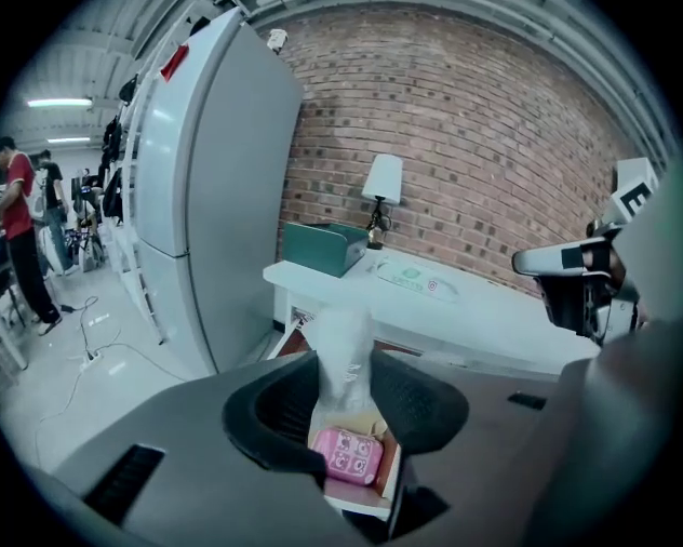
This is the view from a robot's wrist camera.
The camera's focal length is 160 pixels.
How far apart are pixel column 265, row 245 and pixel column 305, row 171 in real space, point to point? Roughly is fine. 453 mm.
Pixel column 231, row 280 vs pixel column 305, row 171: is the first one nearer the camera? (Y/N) Y.
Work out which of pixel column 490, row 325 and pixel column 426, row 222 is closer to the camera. Pixel column 490, row 325.
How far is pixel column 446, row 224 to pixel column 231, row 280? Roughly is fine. 1010 mm.
